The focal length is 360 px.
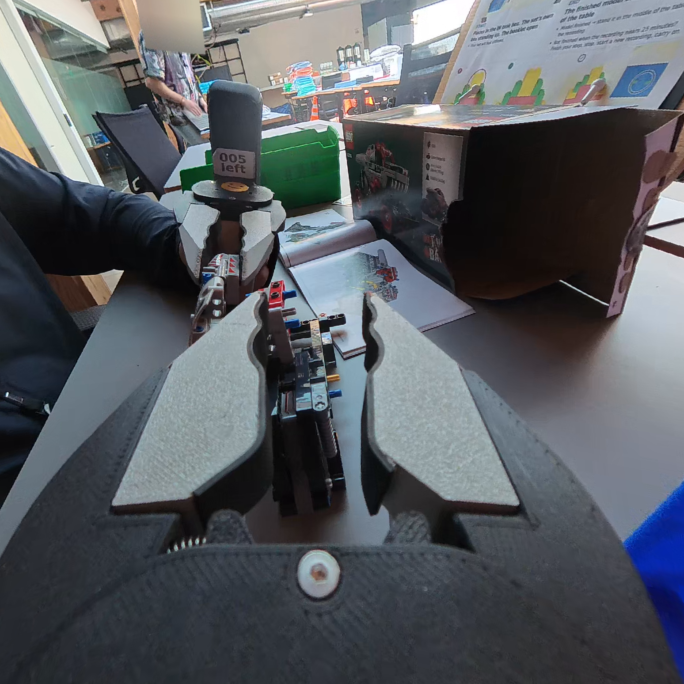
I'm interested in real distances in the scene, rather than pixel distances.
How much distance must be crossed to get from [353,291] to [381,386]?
0.30m

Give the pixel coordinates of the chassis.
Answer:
[305,410]

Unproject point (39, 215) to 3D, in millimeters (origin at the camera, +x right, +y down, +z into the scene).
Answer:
(-370, -156, 404)

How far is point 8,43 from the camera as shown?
11.139 ft

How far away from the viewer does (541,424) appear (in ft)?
0.74

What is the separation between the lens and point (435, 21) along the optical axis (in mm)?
4277

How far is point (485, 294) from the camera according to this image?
1.088ft

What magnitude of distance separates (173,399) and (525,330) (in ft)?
0.93

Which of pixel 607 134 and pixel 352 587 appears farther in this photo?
pixel 607 134

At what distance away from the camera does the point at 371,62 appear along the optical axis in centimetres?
479.8

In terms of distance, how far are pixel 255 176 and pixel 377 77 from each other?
17.440 feet

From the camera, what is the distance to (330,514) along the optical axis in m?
0.20

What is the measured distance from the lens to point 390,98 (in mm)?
3851

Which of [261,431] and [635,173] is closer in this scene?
[261,431]

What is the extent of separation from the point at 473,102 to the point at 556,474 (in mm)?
507

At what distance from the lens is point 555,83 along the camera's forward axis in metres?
0.36

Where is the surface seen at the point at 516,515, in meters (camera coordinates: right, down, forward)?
(0.030, 0.030, 0.065)

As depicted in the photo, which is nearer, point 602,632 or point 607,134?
point 602,632
